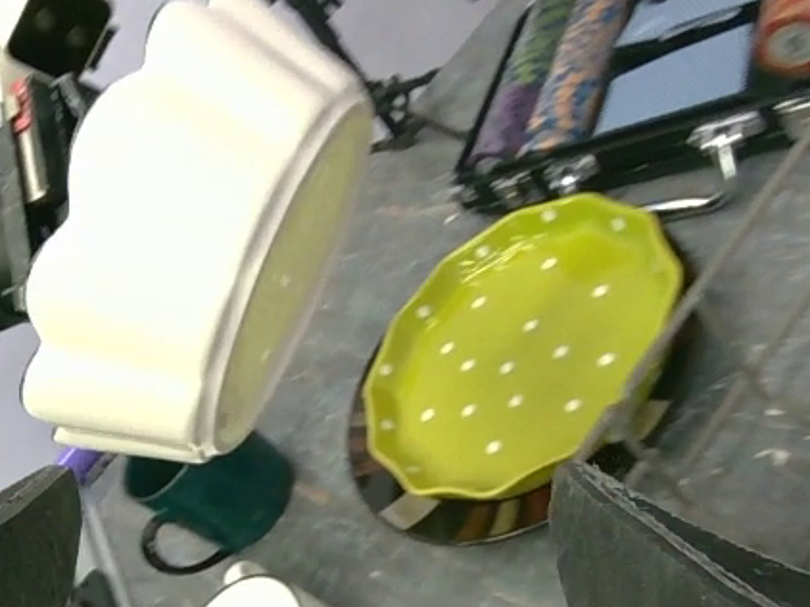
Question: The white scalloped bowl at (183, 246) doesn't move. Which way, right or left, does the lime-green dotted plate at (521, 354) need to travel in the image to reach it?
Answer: left

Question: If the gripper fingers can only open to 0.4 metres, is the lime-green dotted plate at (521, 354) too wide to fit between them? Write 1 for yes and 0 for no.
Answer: 0

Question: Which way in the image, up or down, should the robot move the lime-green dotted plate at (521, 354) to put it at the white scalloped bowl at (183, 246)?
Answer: up

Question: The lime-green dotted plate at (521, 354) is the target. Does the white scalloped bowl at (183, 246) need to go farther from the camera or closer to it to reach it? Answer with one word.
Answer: farther

